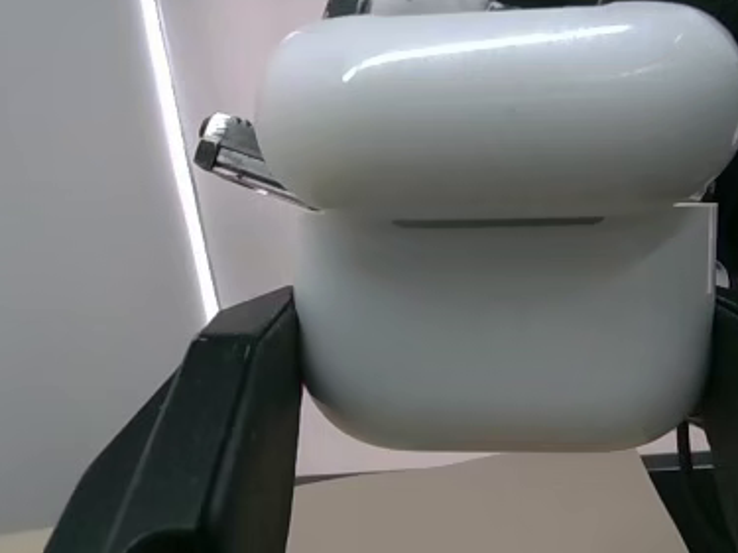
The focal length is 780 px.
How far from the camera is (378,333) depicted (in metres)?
0.090

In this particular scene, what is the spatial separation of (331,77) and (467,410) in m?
0.040

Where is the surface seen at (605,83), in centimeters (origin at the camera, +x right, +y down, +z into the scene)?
(2.1, -1.8, 7.0)

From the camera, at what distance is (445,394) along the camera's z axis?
0.089 metres

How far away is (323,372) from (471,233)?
2.5cm

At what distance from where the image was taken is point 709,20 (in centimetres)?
7.3

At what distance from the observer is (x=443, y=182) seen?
3.01 inches

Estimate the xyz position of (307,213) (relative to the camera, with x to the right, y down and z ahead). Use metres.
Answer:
(-0.007, -0.007, 0.092)

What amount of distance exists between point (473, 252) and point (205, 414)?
3.4 centimetres

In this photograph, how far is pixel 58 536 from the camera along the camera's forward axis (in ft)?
0.206

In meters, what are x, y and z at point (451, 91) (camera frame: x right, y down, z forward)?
(0.008, -0.017, 0.072)

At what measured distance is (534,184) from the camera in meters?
0.075

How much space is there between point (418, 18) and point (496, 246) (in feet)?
0.084

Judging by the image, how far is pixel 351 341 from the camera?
9.1cm

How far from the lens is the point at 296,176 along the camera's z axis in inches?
3.15

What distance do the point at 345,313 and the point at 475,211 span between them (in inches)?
0.81

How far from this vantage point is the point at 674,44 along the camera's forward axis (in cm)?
7.0
